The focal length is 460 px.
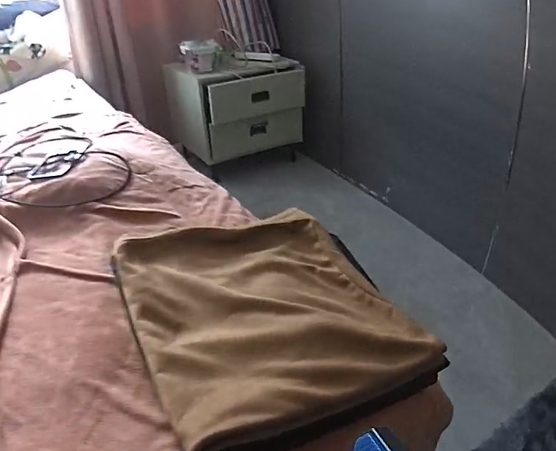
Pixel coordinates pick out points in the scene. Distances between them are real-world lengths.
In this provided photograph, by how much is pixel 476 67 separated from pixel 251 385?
1348 millimetres

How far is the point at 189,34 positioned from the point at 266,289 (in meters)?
1.699

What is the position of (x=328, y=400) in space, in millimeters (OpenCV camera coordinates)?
(50, 154, 404)

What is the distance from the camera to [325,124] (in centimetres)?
205.7

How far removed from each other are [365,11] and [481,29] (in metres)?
0.492

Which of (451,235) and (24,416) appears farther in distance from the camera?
(451,235)

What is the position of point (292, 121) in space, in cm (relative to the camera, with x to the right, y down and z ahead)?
(7.6, -44.5, 199.8)

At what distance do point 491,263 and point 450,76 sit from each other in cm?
63.1

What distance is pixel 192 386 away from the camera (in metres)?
0.419

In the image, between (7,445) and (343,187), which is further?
(343,187)

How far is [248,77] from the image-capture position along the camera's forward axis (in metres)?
1.804

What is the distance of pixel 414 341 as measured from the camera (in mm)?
471

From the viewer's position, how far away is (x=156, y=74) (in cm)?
190.7

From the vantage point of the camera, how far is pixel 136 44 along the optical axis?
1806mm

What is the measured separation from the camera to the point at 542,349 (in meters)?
1.176

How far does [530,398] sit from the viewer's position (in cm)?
101.2

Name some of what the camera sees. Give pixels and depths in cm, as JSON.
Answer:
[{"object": "nightstand", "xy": [241, 110], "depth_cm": 183.4}, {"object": "folded brown garment", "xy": [269, 333], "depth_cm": 48.1}, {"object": "bed", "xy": [30, 379], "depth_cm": 45.2}]

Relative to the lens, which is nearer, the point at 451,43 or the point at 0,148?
the point at 0,148
